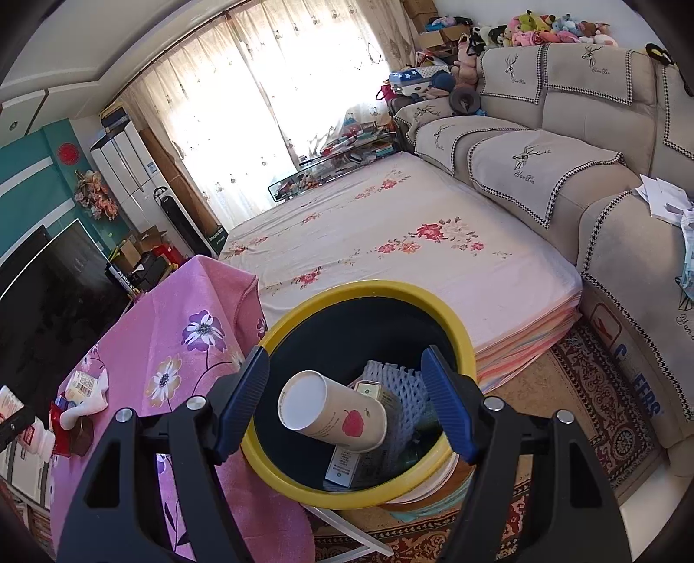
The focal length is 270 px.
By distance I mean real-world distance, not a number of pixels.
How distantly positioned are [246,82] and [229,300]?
2593 millimetres

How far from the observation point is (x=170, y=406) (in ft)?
0.691

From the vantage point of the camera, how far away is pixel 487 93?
4.361ft

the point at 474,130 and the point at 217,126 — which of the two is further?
the point at 217,126

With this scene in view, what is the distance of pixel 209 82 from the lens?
1830mm

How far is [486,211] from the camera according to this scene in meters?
1.092

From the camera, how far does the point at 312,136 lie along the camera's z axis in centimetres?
242.4

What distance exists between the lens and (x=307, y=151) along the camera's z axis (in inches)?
98.79

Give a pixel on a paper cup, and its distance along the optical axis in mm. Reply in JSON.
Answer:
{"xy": [334, 412], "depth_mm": 192}

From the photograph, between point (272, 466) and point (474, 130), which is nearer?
point (272, 466)

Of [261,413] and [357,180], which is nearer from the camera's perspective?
[261,413]

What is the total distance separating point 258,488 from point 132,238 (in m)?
2.366

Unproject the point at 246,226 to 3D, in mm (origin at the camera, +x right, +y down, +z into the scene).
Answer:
(-909, -530, 2324)

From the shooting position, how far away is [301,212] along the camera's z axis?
196.7 cm

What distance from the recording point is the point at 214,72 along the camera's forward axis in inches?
69.88

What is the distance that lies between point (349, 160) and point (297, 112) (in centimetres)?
77.4

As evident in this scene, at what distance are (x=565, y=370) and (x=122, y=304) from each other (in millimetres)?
2666

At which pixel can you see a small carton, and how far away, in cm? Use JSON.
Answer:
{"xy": [347, 464], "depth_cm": 22.3}

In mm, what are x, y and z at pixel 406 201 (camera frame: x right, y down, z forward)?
(354, -472, 1452)
